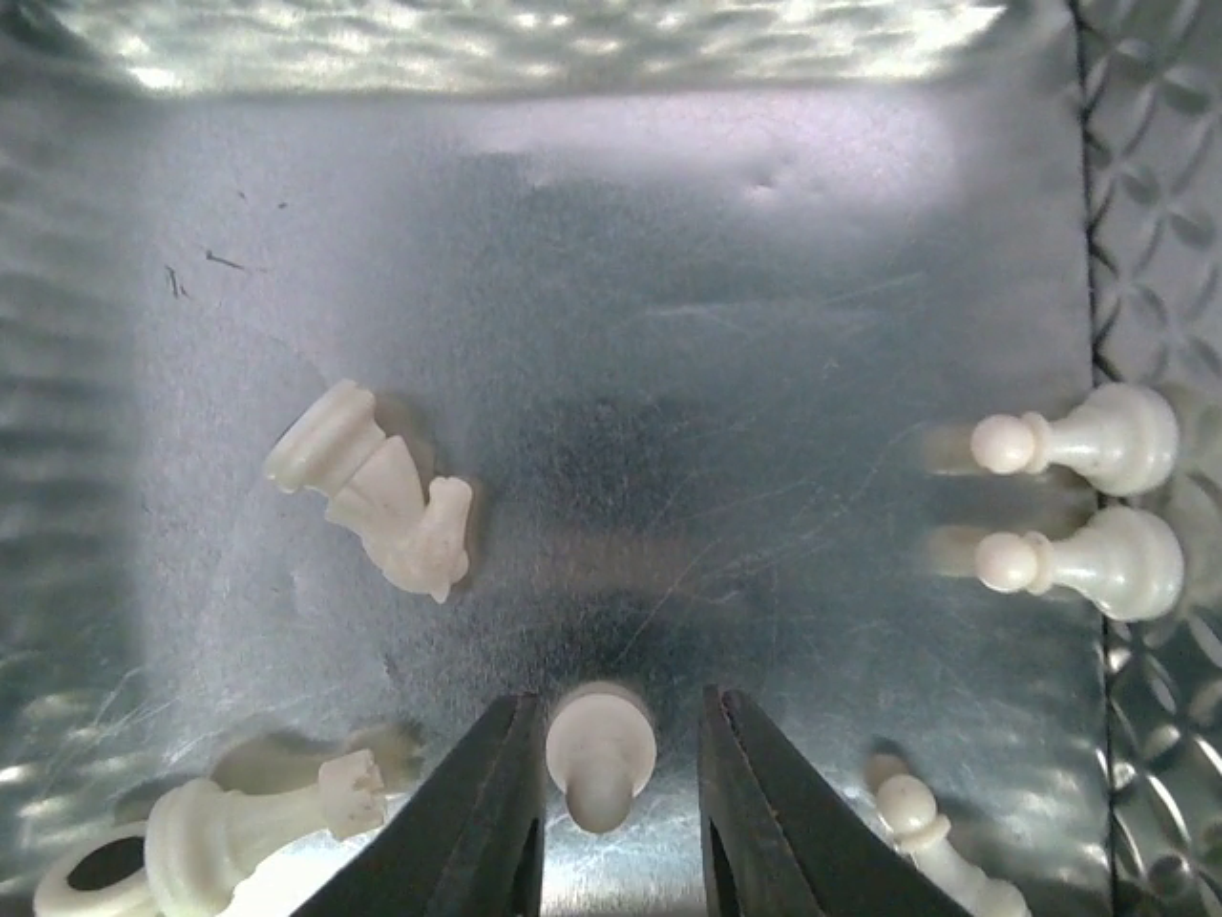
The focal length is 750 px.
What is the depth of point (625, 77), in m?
0.115
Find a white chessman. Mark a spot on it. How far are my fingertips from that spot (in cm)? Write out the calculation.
Where the fingertips would meet: at (623, 737), depth ≈ 9.5 cm
White chessman: at (337, 453), depth ≈ 9.8 cm
Ahead = object depth - fingertip depth = 9.8 - 9.5 = 0.3 cm
Right of the fingertips ≈ -3.8 cm
Down from the fingertips ≈ -3.6 cm
Straight-line distance = √(ahead² + right² + down²) = √(0.3² + (-3.8)² + (-3.6)²) = 5.2 cm
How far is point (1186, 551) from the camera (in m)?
0.098
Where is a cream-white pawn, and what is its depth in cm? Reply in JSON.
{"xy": [1121, 558], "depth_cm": 10.1}
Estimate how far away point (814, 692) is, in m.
0.114
